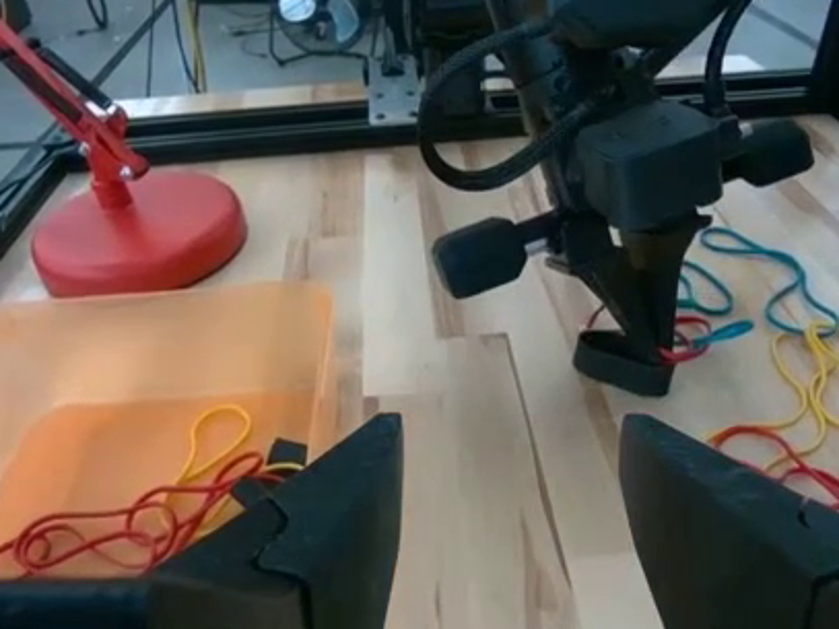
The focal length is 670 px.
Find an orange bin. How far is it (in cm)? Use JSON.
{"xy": [38, 421], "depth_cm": 36.0}
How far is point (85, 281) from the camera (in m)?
0.434
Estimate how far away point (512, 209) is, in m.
0.520
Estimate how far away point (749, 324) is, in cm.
40.1
